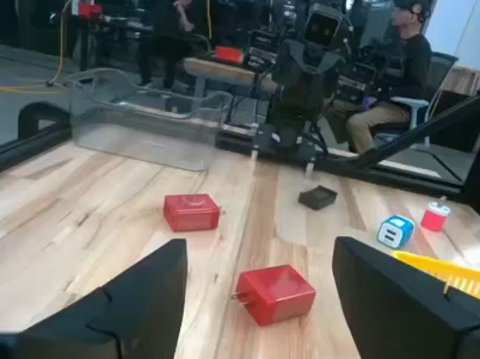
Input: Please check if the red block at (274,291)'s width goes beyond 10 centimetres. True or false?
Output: false
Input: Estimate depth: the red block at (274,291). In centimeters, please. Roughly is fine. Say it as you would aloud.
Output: thirty-four centimetres
